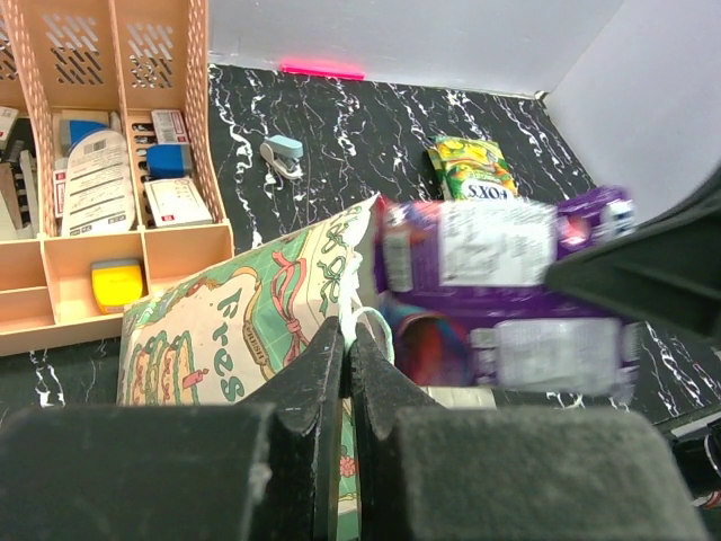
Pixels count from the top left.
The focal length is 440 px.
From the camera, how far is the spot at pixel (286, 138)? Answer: It's about 24.1 inches away.
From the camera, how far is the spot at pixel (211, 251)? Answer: It's about 18.5 inches away.
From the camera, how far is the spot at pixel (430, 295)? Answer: It's about 10.4 inches away.
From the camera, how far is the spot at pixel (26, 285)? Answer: It's about 15.8 inches away.
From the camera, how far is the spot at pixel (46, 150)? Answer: It's about 18.4 inches away.
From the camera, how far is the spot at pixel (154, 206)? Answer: It's about 18.2 inches away.
